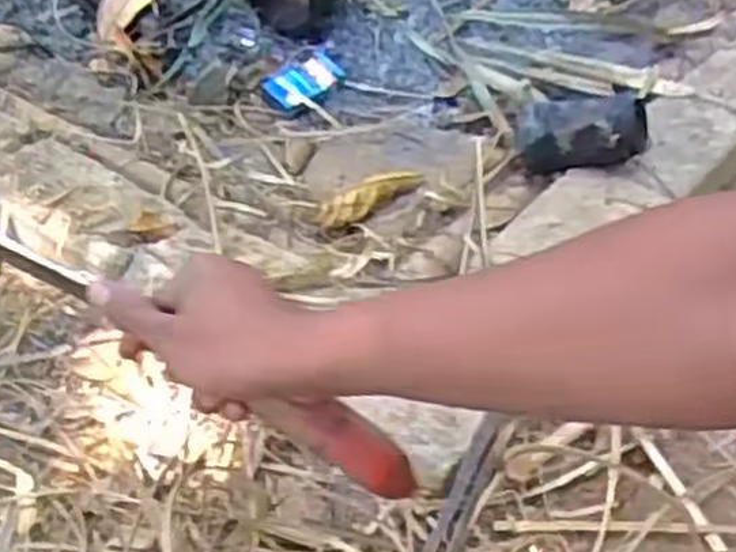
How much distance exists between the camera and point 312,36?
135.1 cm

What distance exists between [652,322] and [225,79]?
951 millimetres

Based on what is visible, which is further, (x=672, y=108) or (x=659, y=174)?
(x=672, y=108)

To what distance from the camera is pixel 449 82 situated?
4.190 ft

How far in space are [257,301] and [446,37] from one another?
93.6 centimetres

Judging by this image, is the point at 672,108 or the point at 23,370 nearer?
the point at 23,370

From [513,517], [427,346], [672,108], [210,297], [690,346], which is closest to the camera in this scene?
[690,346]

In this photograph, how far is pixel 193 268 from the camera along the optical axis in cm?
52.2

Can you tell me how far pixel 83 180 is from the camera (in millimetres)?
922

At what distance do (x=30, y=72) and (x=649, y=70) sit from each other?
0.73 metres

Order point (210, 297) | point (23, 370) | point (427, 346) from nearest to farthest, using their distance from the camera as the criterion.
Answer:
1. point (427, 346)
2. point (210, 297)
3. point (23, 370)

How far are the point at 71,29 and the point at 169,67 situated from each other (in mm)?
232

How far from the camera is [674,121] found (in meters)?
1.07

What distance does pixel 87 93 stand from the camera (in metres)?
1.11

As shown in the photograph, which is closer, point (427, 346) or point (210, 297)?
point (427, 346)

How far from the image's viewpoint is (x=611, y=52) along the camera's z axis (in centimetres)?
125.2

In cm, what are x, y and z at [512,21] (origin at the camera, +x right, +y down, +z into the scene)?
(19.2, -34.3, 137.3)

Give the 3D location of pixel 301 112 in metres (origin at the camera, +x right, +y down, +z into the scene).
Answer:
(-0.085, -0.207, 1.258)

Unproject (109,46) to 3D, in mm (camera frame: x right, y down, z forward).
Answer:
(-347, -308, 1315)

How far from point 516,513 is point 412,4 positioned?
0.90m

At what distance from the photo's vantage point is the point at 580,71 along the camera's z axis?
48.36 inches

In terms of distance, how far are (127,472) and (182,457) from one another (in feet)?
0.15

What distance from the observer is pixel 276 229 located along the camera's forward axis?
2.995ft
